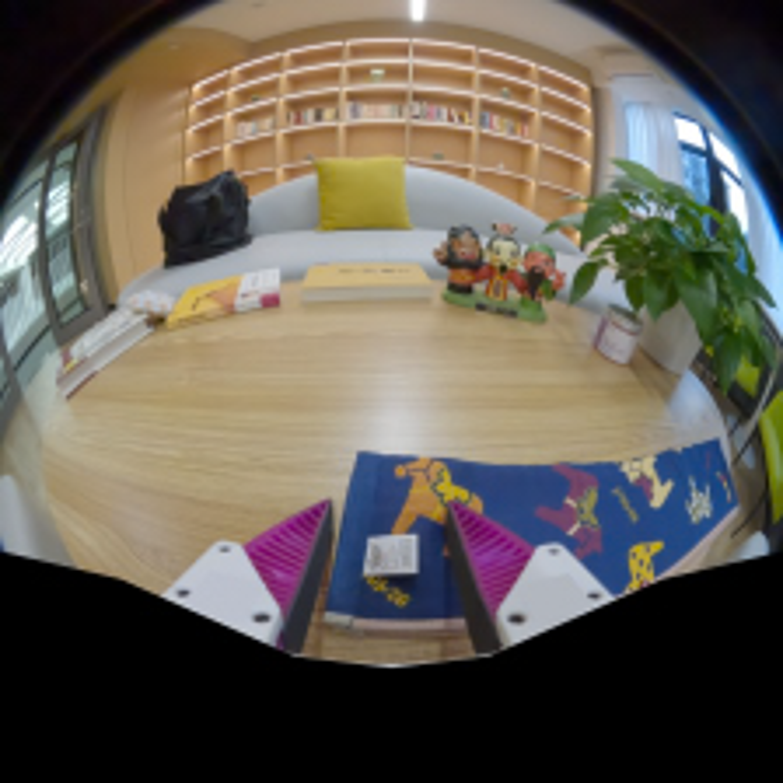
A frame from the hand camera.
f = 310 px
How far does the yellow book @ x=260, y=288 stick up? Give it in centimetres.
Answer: 1.9
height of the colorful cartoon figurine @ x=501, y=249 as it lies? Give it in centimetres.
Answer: 12.3
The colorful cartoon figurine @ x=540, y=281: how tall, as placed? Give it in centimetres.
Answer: 11.0
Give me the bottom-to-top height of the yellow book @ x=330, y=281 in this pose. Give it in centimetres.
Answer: 2.7
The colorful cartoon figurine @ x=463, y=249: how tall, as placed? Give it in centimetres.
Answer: 11.5
